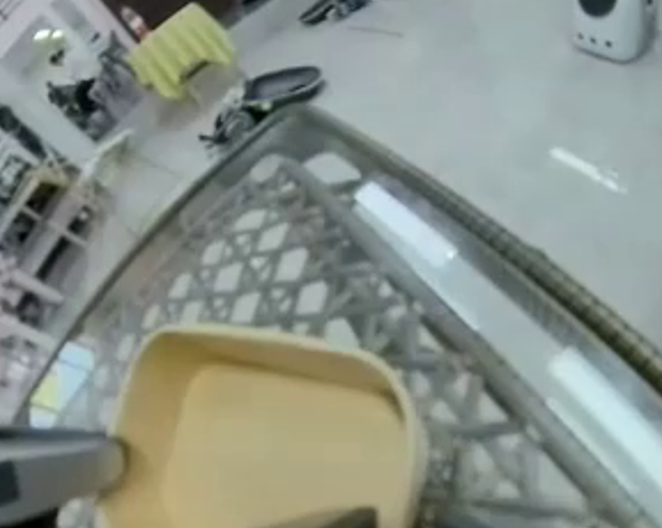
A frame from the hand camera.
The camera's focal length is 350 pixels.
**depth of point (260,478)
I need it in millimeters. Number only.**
139

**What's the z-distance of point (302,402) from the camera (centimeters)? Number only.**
14

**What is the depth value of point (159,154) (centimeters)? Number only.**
275

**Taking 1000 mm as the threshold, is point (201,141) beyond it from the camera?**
yes

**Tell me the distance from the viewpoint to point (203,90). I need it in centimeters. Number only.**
267

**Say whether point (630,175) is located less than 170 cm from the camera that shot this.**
yes

